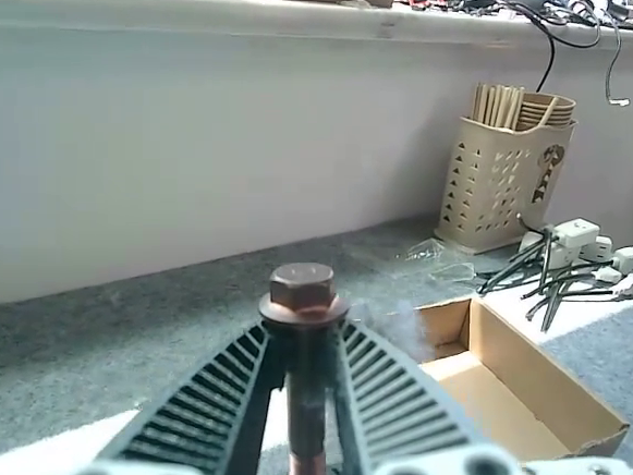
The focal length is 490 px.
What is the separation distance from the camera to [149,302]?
18.37 inches

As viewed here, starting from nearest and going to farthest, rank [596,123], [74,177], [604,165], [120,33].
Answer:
[120,33] → [74,177] → [596,123] → [604,165]

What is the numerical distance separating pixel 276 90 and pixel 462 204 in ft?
0.888

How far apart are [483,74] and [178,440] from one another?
0.655 m

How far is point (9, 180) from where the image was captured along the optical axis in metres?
0.406

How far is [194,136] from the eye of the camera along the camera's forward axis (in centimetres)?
47.3

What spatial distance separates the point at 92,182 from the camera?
0.442m

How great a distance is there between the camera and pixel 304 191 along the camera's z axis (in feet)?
1.879

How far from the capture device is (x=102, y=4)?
0.358 metres

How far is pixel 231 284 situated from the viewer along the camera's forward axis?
50.6 centimetres

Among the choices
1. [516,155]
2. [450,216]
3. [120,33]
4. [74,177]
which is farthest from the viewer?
[450,216]

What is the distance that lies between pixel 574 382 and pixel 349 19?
0.366 metres

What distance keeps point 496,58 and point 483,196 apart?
0.642 feet

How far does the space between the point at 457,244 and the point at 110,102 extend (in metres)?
0.426

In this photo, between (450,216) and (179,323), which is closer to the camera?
(179,323)

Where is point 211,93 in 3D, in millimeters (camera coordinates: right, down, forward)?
(-98, -135, 464)

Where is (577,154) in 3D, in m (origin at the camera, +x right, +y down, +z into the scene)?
(0.434, -0.138, 0.821)

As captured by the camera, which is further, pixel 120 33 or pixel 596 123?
pixel 596 123

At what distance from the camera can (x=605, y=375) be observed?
0.429 m

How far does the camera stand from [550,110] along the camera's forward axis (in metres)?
0.582

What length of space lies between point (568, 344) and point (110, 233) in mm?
447

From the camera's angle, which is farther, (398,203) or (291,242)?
(398,203)

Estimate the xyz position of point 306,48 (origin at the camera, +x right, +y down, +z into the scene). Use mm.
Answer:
(-10, -189, 495)
